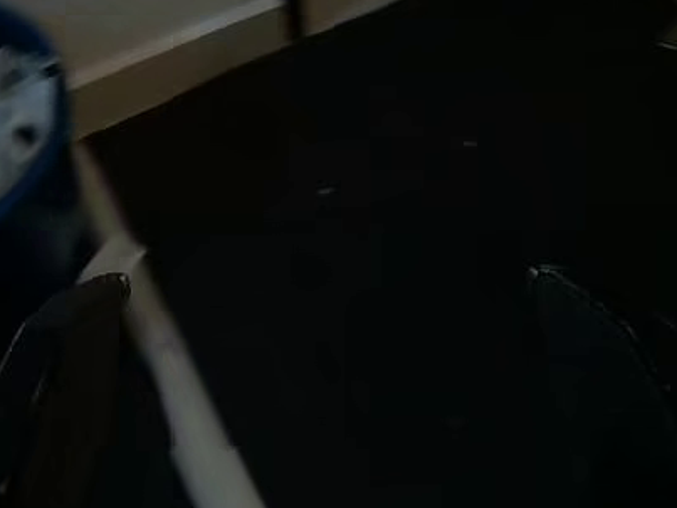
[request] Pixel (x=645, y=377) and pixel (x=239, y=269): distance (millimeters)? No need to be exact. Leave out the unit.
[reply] 809
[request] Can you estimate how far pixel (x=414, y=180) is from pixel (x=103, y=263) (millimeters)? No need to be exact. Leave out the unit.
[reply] 420
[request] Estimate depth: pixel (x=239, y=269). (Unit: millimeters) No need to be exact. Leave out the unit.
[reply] 874
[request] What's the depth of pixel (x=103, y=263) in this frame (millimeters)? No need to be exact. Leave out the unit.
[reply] 849
